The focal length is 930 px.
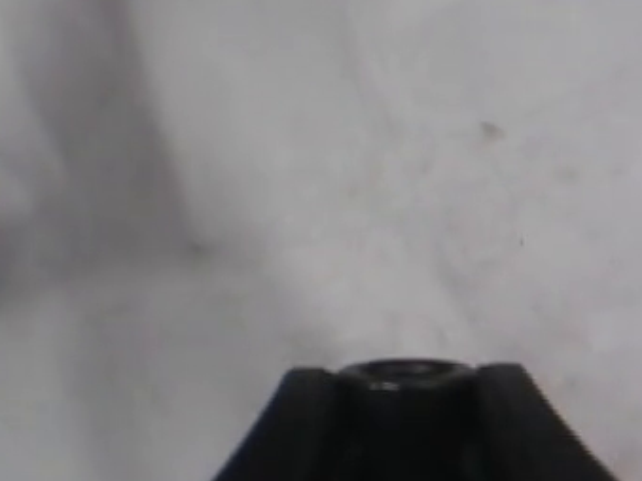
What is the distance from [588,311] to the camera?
0.337m

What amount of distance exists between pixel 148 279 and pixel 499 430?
312mm

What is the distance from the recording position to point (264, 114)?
39.9cm

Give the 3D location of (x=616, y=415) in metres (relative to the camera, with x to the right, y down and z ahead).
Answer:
(0.104, 0.062, 0.325)

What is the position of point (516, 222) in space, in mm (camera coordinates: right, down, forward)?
(75, -7, 353)

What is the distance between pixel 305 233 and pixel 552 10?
136 mm

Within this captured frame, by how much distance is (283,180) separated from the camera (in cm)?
38.8

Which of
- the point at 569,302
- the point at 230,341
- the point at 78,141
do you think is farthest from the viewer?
the point at 78,141

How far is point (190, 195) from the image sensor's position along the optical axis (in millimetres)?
400

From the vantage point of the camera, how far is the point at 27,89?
1.441 ft

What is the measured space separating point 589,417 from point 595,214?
7.4cm

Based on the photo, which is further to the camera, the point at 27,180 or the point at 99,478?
the point at 27,180

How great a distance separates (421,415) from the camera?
110 mm

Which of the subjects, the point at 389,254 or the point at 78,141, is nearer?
the point at 389,254

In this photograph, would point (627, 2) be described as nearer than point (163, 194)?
Yes

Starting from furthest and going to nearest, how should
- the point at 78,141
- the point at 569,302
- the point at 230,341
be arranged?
the point at 78,141
the point at 230,341
the point at 569,302

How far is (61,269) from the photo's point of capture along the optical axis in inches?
16.19

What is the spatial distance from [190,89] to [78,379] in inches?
5.13

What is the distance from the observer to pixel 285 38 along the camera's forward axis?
1.326 feet

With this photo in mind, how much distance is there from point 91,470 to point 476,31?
23.4 cm

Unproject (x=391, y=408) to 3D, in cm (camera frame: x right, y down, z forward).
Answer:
(0.8, 2.0, 11.0)

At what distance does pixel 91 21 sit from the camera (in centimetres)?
43.7
